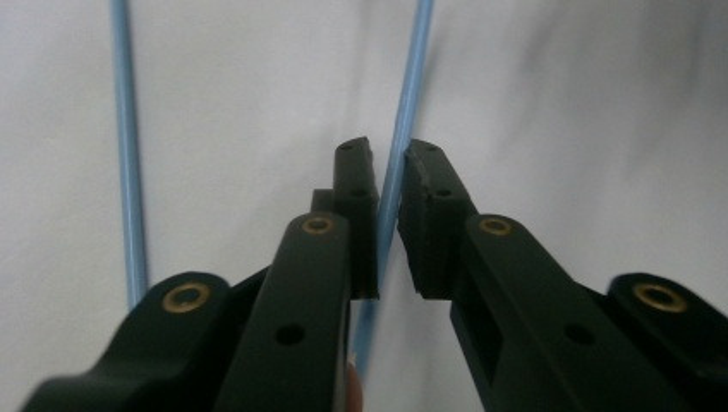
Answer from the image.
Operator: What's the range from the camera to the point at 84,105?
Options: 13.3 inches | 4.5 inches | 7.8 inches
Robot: 4.5 inches
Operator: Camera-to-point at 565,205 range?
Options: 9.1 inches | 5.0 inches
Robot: 5.0 inches
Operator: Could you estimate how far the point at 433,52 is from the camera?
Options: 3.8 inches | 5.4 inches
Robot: 5.4 inches
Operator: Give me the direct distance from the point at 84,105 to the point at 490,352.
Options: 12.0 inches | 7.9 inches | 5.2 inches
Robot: 5.2 inches
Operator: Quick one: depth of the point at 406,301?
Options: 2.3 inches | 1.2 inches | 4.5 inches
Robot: 4.5 inches
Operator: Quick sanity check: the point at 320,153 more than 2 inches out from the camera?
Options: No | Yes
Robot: Yes
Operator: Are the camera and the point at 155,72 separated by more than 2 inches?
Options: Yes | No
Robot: Yes
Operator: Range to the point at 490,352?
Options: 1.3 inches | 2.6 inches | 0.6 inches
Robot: 2.6 inches
